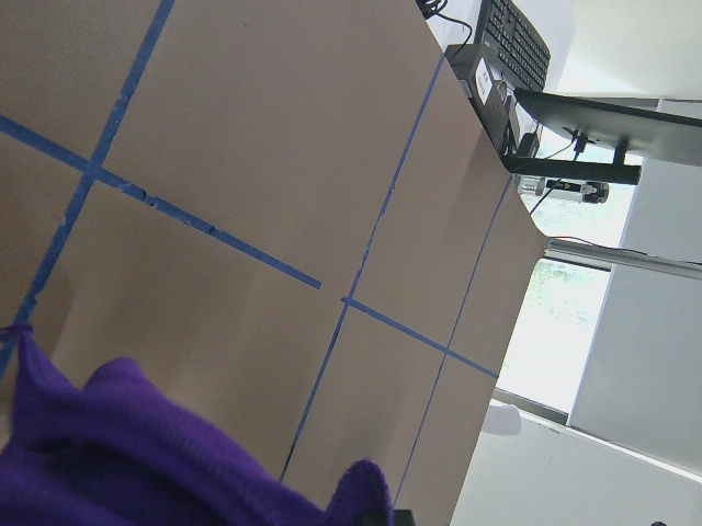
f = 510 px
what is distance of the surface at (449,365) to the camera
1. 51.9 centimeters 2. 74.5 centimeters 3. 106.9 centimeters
3
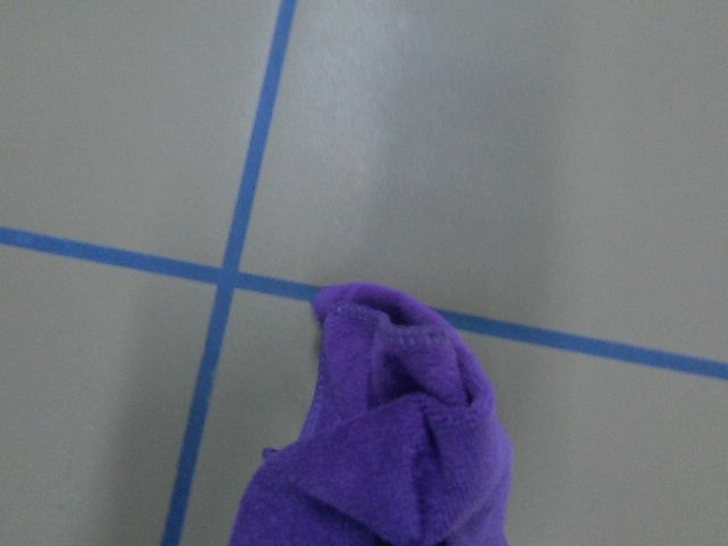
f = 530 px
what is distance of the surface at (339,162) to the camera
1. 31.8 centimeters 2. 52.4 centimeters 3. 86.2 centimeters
1
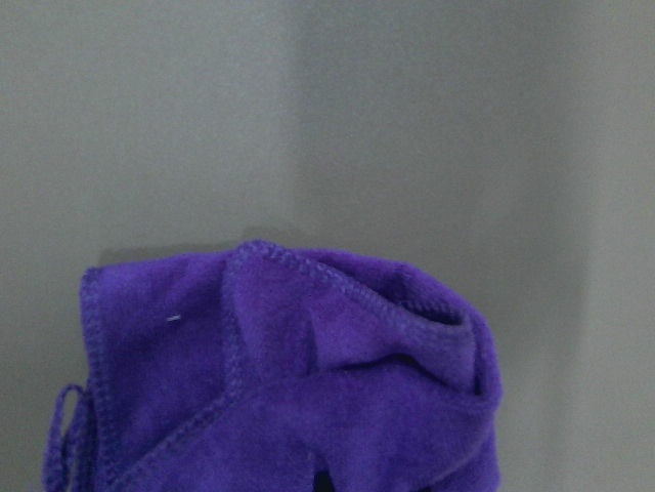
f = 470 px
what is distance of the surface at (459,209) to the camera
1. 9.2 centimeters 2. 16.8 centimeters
2
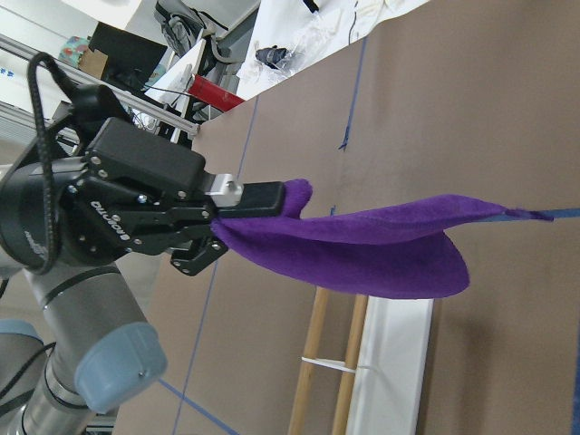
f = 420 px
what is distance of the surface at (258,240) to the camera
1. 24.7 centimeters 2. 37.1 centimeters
1
